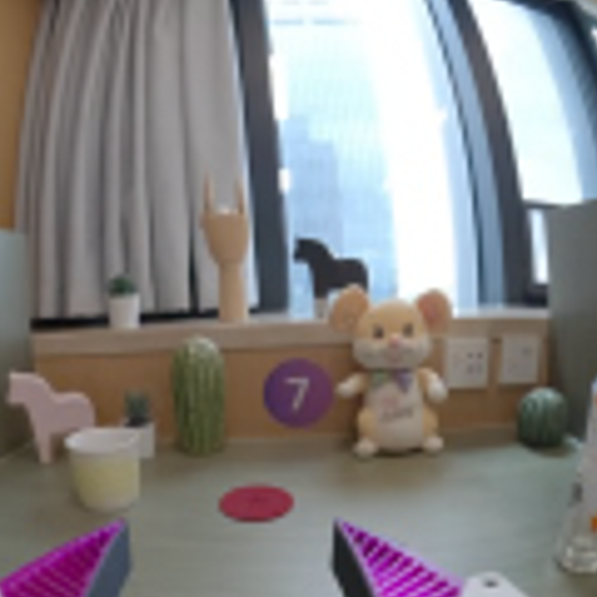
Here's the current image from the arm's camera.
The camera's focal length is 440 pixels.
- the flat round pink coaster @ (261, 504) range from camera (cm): 47.4
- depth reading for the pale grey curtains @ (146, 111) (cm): 101.4
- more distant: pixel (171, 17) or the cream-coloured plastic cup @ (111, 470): pixel (171, 17)
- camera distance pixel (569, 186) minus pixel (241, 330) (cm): 62.8
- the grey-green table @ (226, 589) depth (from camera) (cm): 31.3
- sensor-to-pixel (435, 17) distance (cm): 137.4
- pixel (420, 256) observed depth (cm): 139.5
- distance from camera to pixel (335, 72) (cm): 134.6
